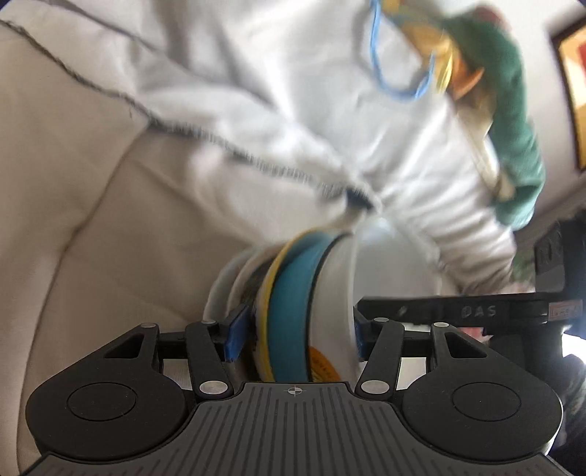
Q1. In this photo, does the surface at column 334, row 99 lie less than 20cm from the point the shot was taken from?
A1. no

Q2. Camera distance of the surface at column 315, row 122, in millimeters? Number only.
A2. 435

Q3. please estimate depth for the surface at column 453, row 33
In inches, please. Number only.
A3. 13.5

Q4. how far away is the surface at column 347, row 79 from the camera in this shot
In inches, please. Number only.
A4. 15.0

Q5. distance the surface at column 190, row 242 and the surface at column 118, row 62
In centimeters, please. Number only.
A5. 28.3

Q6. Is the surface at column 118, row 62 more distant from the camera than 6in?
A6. yes

